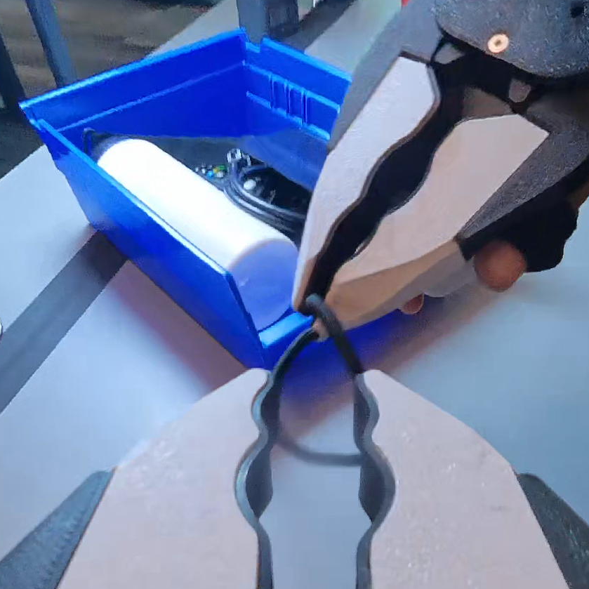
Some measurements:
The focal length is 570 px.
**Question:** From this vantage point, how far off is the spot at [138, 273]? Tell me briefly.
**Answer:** 48.6 cm or so.

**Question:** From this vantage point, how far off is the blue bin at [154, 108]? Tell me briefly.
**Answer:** 55.0 cm or so.

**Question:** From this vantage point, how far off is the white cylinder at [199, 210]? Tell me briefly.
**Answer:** 41.0 cm or so.

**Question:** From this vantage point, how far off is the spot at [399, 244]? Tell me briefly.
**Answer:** 19.0 cm or so.

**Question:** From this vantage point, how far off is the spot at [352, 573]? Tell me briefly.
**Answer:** 27.7 cm or so.

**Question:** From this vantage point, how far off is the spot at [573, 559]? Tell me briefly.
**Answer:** 7.1 cm or so.

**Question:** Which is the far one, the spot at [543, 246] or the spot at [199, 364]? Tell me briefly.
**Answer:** It's the spot at [199, 364].

